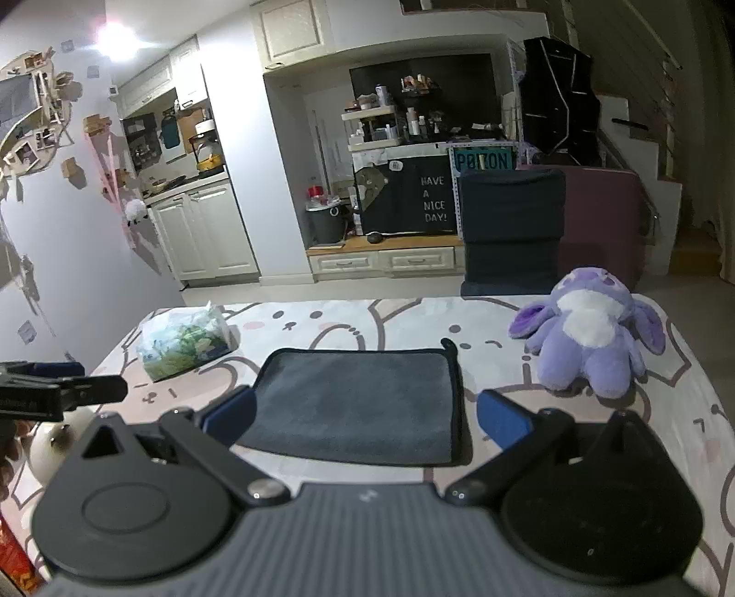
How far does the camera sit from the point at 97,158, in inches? 31 in.
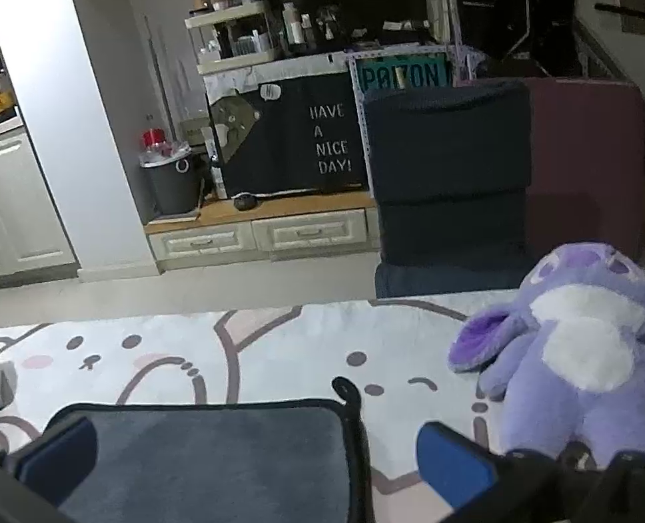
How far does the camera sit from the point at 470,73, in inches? 67 in.
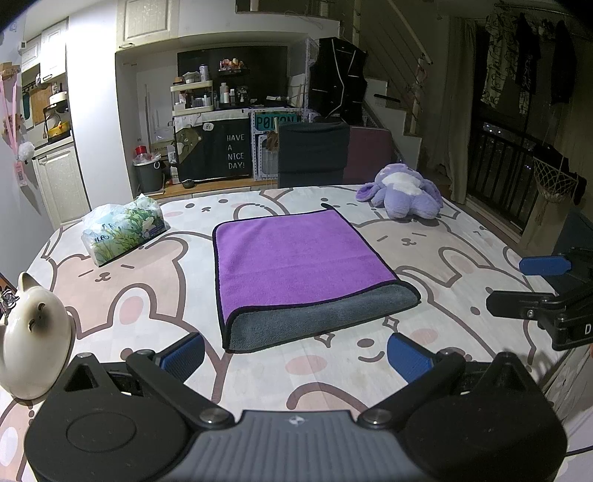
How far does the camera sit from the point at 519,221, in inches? 83 in.
